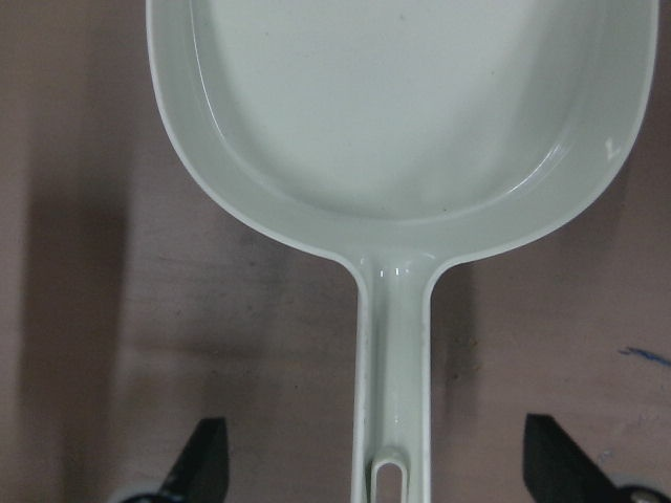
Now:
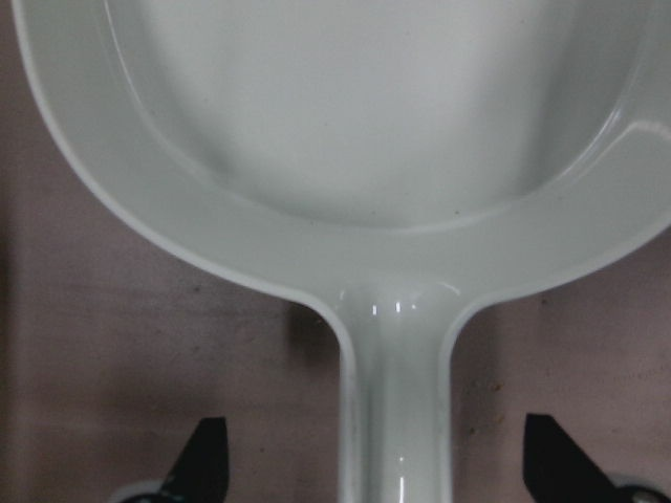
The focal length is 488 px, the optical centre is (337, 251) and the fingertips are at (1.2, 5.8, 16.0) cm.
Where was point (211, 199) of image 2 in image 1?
[267, 196]
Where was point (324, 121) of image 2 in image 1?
[348, 142]
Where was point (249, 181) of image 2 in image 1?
[293, 184]
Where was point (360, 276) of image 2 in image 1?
[373, 248]
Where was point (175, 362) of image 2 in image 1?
[234, 317]
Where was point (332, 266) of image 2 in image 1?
[353, 242]
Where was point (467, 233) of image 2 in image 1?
[450, 224]
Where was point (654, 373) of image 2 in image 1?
[596, 334]
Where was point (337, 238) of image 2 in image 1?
[356, 226]
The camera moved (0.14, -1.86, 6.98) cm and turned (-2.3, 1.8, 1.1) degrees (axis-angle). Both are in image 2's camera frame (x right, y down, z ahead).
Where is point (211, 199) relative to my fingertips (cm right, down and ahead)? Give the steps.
Same point in image 1: (267, 196)
Lens distortion: small
With the camera's turn undone = (267, 196) rotated by (2.3, -1.8, -1.1) degrees = (250, 177)
Parallax in x = 250 - 211 = 39 px
Pixels from centre = 250 - 337 = -87 px
Depth = (focal length * move right - pixels from centre * move ahead) / parallax = (488 * 0.14 - (-87) * 6.98) / 39 = (68.32 - (-607.26)) / 39 = 675.58 / 39 = 17.3 cm
Right of the camera = (x - centre x) * depth / focal length = (211 - 337) * 17.3 / 488 = -4.5 cm
Down from the camera = (y - centre y) * depth / focal length = (199 - 251) * 17.3 / 488 = -1.8 cm
From the fingertips = (right, down, depth) - fingertips = (-4.5, -1.8, 17.3) - (1.2, 5.8, 16.0) = (-5.7, -7.6, 1.3) cm
Between the fingers? no
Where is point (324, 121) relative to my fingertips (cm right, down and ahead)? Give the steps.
Same point in image 1: (348, 142)
Lens distortion: small
With the camera's turn undone = (348, 142) rotated by (2.3, -1.8, -1.1) degrees = (330, 121)
Parallax in x = 330 - 324 = 6 px, too small to triangulate
Estimated depth ~ 18.6 cm
Right of the camera = (x - centre x) * depth / focal length = (324 - 337) * 18.6 / 488 = -0.5 cm
Down from the camera = (y - centre y) * depth / focal length = (121 - 251) * 18.6 / 488 = -5.0 cm
From the fingertips = (right, down, depth) - fingertips = (-0.5, -5.0, 18.6) - (1.2, 5.8, 16.0) = (-1.7, -10.8, 2.6) cm
Between the fingers? no
